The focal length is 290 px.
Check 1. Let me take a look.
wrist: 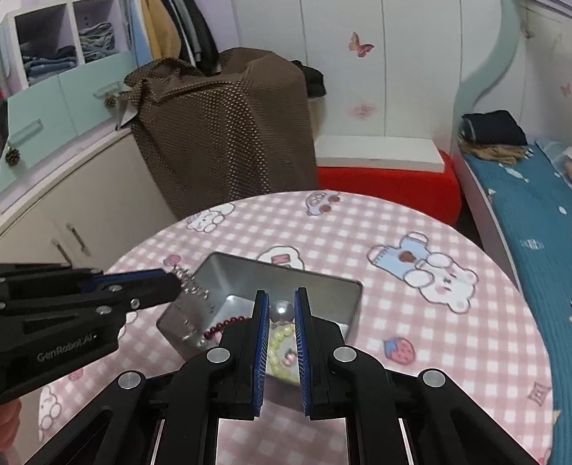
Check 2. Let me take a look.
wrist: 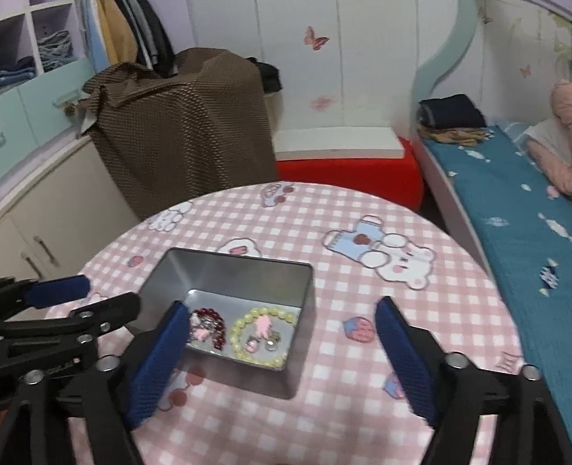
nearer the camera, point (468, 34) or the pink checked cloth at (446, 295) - The pink checked cloth at (446, 295).
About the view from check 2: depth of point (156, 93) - 73 cm.
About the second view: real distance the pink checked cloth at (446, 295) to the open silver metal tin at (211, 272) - 24 cm.
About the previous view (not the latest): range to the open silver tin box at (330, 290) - 24 cm.
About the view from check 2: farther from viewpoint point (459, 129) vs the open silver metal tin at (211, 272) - Point (459, 129).
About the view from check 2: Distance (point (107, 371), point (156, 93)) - 88 cm.
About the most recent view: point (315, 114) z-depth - 147 cm.
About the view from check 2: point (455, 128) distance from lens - 111 cm.
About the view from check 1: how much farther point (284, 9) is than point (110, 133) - 25 cm.
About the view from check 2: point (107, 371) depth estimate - 7 cm.
